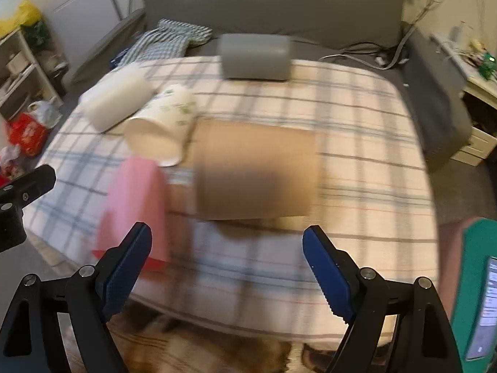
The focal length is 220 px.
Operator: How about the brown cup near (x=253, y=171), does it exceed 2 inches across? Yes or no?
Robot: yes
